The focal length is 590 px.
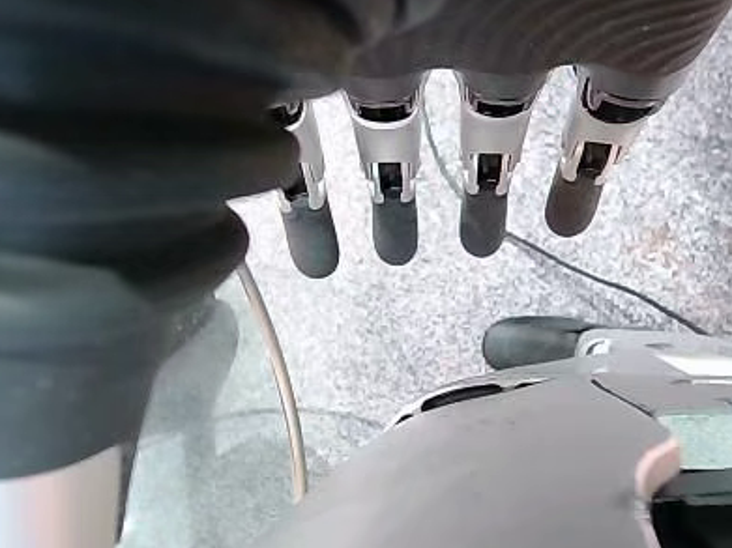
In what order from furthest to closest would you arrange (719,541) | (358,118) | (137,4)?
(358,118)
(719,541)
(137,4)

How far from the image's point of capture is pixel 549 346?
59.3 cm

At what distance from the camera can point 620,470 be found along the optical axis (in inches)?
4.25

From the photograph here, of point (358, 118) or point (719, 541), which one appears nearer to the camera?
point (719, 541)

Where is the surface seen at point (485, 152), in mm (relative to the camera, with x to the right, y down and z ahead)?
(30, -30, 152)

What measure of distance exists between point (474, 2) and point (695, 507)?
86 millimetres

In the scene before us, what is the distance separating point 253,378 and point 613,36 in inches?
26.46

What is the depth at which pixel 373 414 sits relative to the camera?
666mm

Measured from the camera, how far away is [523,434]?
0.14 m

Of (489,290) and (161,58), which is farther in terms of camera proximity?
(489,290)

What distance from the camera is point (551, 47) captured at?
0.08 m

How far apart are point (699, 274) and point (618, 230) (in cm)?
9.4

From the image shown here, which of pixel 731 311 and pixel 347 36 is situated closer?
pixel 347 36

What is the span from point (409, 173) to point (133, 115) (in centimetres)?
11.9

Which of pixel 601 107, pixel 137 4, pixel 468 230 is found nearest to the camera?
pixel 137 4

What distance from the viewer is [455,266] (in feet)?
2.20

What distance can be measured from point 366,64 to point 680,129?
0.65 metres

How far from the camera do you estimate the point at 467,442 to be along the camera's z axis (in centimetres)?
14.0

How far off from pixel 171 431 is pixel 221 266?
73.2 cm

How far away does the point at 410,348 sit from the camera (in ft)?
2.18

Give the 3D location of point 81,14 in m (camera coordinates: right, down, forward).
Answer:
(-0.018, -0.016, 0.044)

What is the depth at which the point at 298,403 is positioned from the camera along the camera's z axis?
2.270 feet

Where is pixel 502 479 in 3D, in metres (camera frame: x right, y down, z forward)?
(0.029, 0.043, 0.118)
